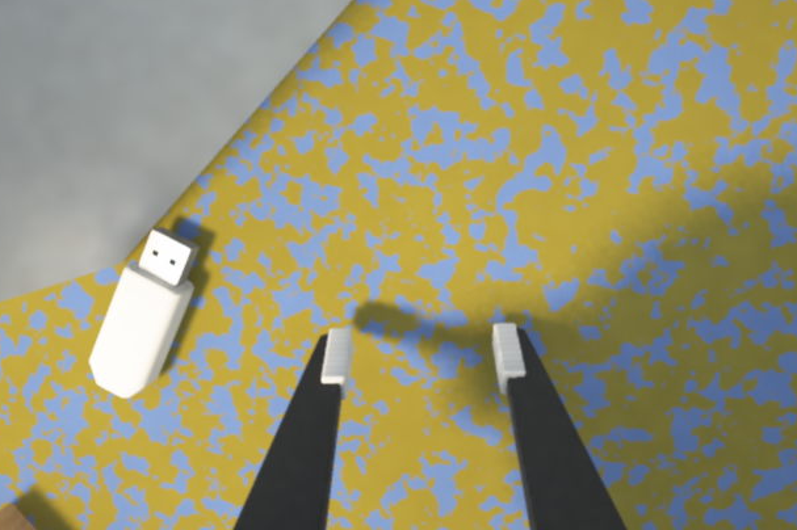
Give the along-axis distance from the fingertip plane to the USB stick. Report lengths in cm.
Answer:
0.8 cm.
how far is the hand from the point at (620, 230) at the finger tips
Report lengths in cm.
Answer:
5.7 cm.
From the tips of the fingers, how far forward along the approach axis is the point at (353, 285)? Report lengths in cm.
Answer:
1.3 cm.
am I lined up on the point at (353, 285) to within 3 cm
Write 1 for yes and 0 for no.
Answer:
1
